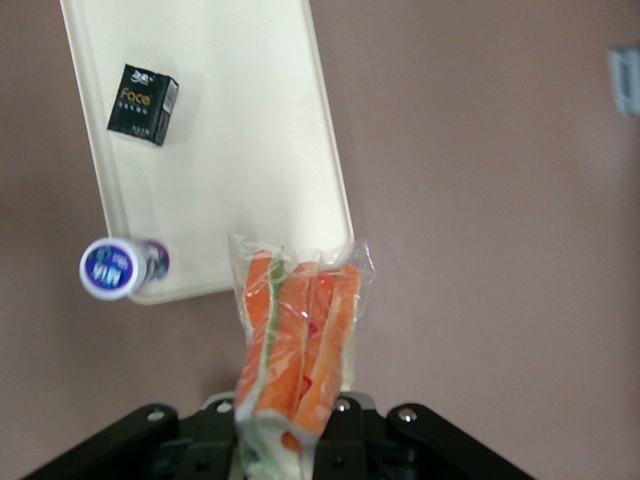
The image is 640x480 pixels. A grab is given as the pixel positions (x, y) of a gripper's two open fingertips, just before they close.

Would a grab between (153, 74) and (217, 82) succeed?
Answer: No

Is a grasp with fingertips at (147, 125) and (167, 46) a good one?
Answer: No

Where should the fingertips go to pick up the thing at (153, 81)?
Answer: [[144, 150], [160, 70]]

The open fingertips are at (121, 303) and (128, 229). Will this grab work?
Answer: Yes

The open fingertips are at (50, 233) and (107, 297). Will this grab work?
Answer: No

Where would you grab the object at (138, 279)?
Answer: [[118, 227], [133, 304]]

